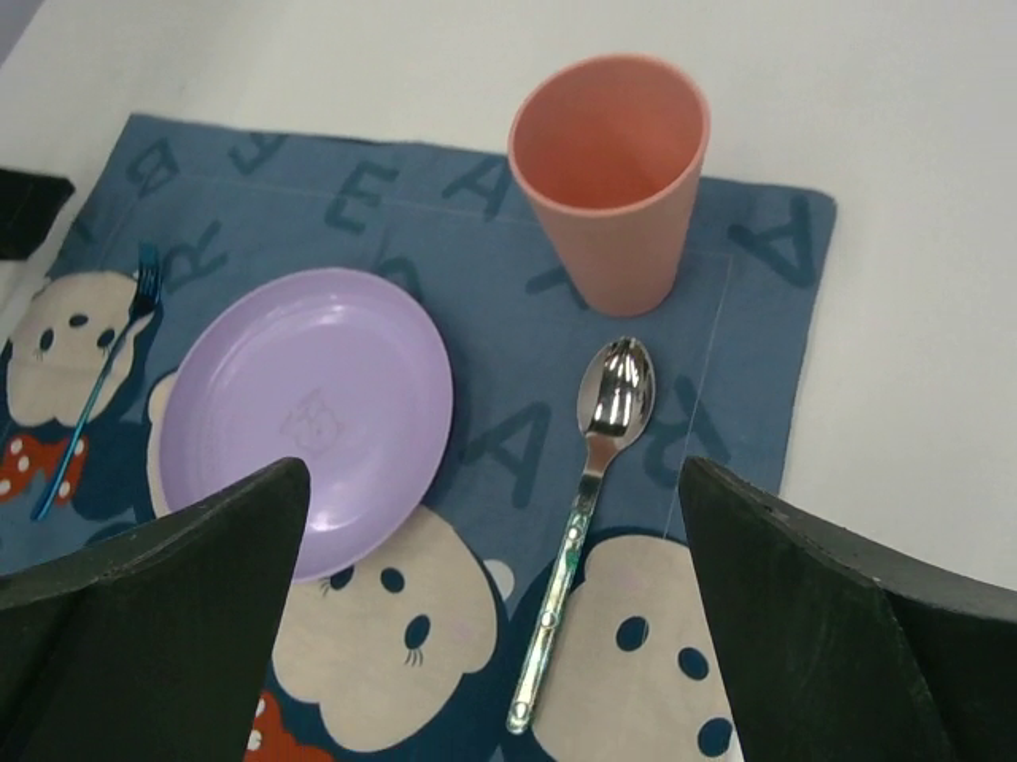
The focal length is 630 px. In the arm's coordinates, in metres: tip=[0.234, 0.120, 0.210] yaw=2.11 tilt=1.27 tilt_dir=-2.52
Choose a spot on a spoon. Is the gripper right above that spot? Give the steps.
Spoon: pixel (615, 389)
Going straight down, the gripper lands at: (589, 564)
Offset right in the image ≈ 0.022 m
Offset up in the image ≈ 0.089 m
Image right, in the arm's axes = (cos(yaw), sin(yaw)) = (cos(2.11), sin(2.11)) = (-0.513, 0.858)
Image up, in the arm's axes = (-sin(yaw), cos(yaw)) = (-0.858, -0.513)
Move = offset right × image right + offset up × image up = 0.022 × (-0.513, 0.858) + 0.089 × (-0.858, -0.513) = (-0.088, -0.027) m
Target = tip + move = (0.234, 0.120) + (-0.088, -0.027) = (0.146, 0.093) m
Distance to move = √((-0.088)² + (-0.027)²) = 0.092 m
Lined up (within 0.02 m)? 0.092 ≥ 0.02, so no
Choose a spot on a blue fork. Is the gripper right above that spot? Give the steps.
Blue fork: pixel (150, 270)
Going straight down, the gripper lands at: (589, 564)
Offset right in the image ≈ -0.329 m
Offset up in the image ≈ 0.227 m
Image right, in the arm's axes = (cos(yaw), sin(yaw)) = (cos(2.11), sin(2.11)) = (-0.513, 0.858)
Image up, in the arm's axes = (-sin(yaw), cos(yaw)) = (-0.858, -0.513)
Move = offset right × image right + offset up × image up = -0.329 × (-0.513, 0.858) + 0.227 × (-0.858, -0.513) = (-0.026, -0.399) m
Target = tip + move = (0.234, 0.120) + (-0.026, -0.399) = (0.208, -0.279) m
Distance to move = √((-0.026)² + (-0.399)²) = 0.400 m
Lined up (within 0.02 m)? 0.400 ≥ 0.02, so no
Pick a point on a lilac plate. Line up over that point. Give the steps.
Lilac plate: pixel (323, 369)
Going straight down, the gripper lands at: (589, 564)
Offset right in the image ≈ -0.167 m
Offset up in the image ≈ 0.128 m
Image right, in the arm's axes = (cos(yaw), sin(yaw)) = (cos(2.11), sin(2.11)) = (-0.513, 0.858)
Image up, in the arm's axes = (-sin(yaw), cos(yaw)) = (-0.858, -0.513)
Move = offset right × image right + offset up × image up = -0.167 × (-0.513, 0.858) + 0.128 × (-0.858, -0.513) = (-0.024, -0.209) m
Target = tip + move = (0.234, 0.120) + (-0.024, -0.209) = (0.210, -0.089) m
Distance to move = √((-0.024)² + (-0.209)²) = 0.210 m
Already lined up (within 0.02 m)? 0.210 ≥ 0.02, so no
